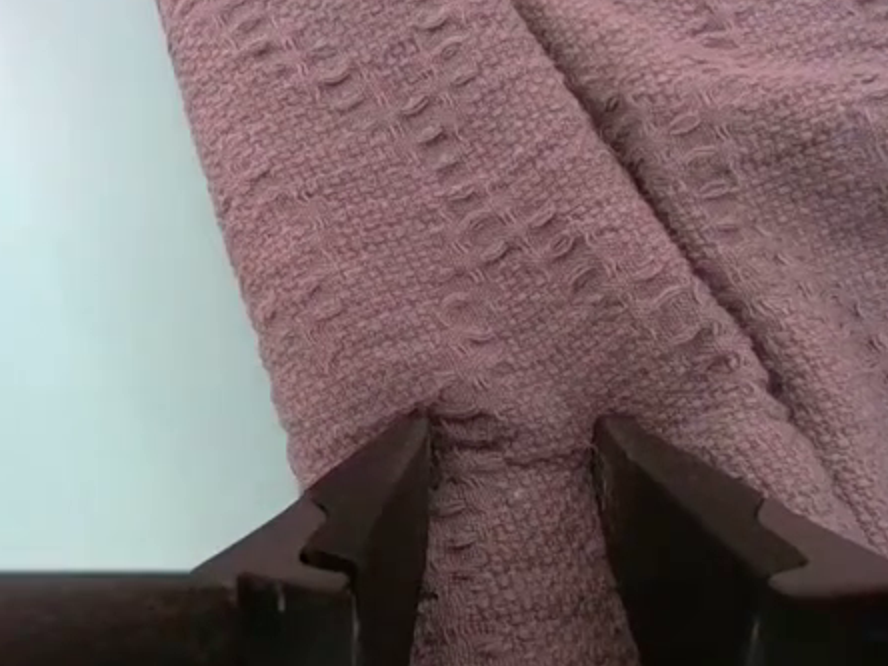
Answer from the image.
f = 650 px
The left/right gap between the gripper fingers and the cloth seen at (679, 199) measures 3.6 cm to the right.
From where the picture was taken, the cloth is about 12.9 cm away.
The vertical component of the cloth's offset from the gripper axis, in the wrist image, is 3.5 cm up.
